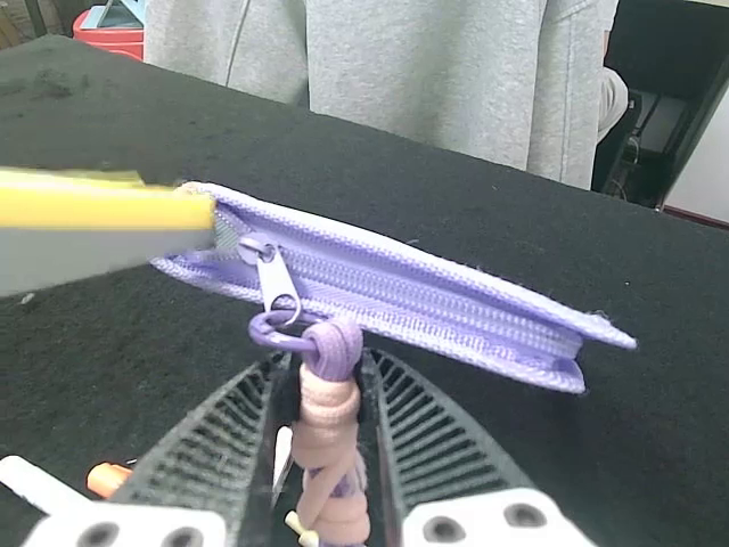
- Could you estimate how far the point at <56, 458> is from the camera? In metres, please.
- 0.246 metres
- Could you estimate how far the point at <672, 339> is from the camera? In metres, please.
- 0.320 metres
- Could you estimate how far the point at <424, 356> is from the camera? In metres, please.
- 0.302 metres
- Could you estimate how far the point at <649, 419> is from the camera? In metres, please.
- 0.275 metres
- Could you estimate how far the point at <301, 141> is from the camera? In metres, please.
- 0.507 metres
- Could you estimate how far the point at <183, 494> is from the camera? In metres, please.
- 0.083 metres
